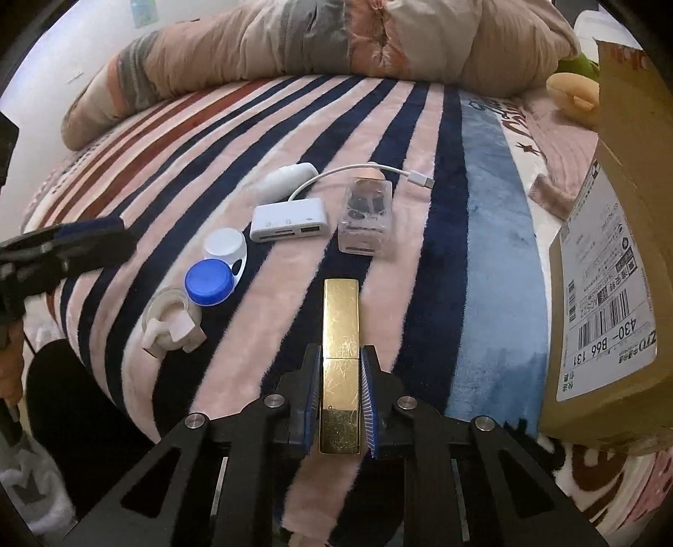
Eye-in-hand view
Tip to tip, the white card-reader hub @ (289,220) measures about 5 centimetres.
